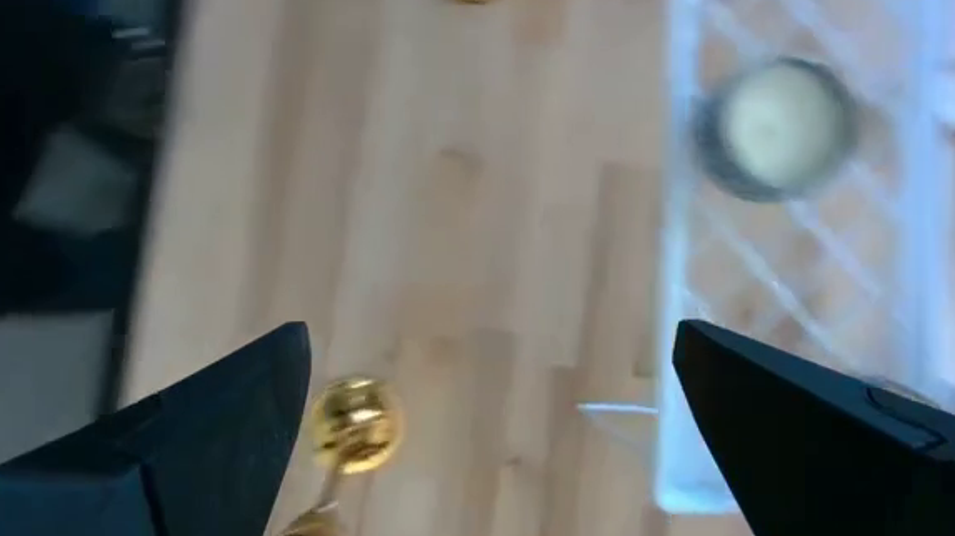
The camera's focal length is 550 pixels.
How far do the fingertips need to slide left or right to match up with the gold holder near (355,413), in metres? 0.082 m left
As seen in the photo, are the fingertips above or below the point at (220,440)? Above
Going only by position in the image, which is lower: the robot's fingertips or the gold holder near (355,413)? The gold holder near (355,413)
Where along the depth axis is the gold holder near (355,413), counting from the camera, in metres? Approx. 0.387 m
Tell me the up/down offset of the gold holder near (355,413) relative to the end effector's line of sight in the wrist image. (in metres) 0.182 m down
